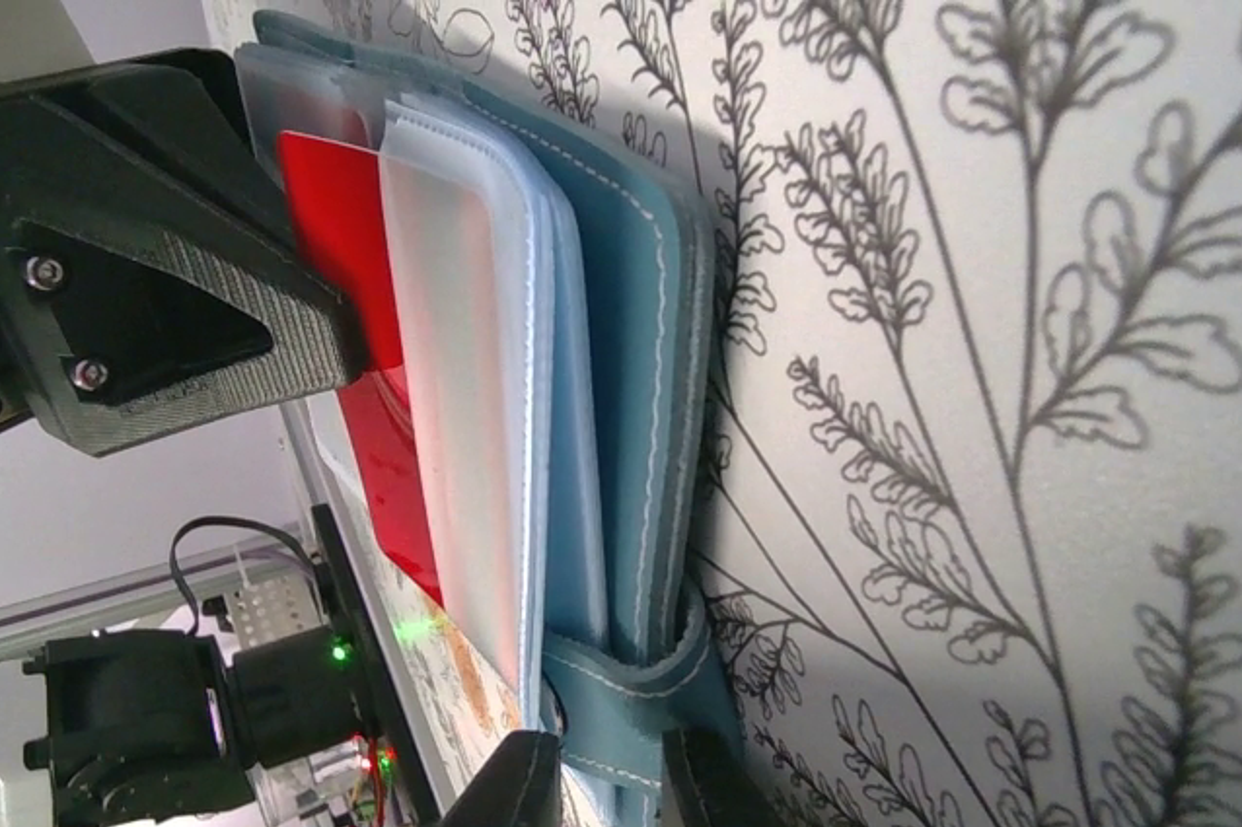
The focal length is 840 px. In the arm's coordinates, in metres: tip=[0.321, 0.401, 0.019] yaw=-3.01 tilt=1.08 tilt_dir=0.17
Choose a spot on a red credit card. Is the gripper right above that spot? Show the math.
Red credit card: at (331, 170)
Going straight down, the gripper lands at: (634, 767)
Error right in the picture ≈ -0.077 m
Error up in the picture ≈ 0.058 m
Picture right, in the arm's axes = (cos(yaw), sin(yaw)) = (cos(-3.01), sin(-3.01)) = (-0.991, -0.131)
Picture up, in the arm's axes = (-sin(yaw), cos(yaw)) = (0.131, -0.991)
Move = error right × picture right + error up × picture up = -0.077 × (-0.991, -0.131) + 0.058 × (0.131, -0.991) = (0.084, -0.047) m
Target = tip + move = (0.321, 0.401) + (0.084, -0.047) = (0.405, 0.354) m
Length of the move = √(0.084² + (-0.047)²) = 0.096 m
Lined up (within 0.02 m)? 0.096 ≥ 0.02, so no
